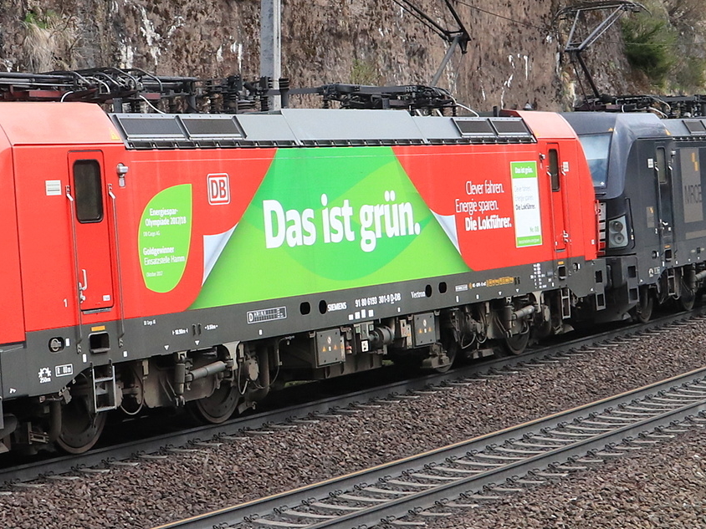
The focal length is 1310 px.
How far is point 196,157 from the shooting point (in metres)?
14.2

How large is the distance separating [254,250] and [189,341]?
147 centimetres

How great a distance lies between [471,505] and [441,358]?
733cm

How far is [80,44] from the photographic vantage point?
22.0 meters

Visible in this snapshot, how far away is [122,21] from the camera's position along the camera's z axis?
23110mm

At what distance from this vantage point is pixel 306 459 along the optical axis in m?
13.6

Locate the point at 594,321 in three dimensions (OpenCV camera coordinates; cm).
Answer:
(440, 103, 2378)

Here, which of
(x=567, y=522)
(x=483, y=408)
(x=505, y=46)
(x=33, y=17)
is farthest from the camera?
(x=505, y=46)

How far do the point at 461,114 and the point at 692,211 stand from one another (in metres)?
5.90

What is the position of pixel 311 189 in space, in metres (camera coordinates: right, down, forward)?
(-0.50, -0.92, 15.87)

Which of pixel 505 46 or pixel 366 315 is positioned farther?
pixel 505 46

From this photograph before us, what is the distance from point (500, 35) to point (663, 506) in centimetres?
2622

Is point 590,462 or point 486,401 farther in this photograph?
point 486,401

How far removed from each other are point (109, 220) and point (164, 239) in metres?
0.83

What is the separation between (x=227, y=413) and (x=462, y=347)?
497 cm

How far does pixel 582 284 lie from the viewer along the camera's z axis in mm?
21578

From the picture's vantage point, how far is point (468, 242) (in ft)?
61.7

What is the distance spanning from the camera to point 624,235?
2228 cm

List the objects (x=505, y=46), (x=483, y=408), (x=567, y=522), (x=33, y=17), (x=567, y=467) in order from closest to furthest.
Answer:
(x=567, y=522) → (x=567, y=467) → (x=483, y=408) → (x=33, y=17) → (x=505, y=46)

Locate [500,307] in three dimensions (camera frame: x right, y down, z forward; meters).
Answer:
(2.29, 0.67, 20.26)

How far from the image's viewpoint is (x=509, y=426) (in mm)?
15272

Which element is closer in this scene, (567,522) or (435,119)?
(567,522)

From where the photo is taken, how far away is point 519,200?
19.9 meters
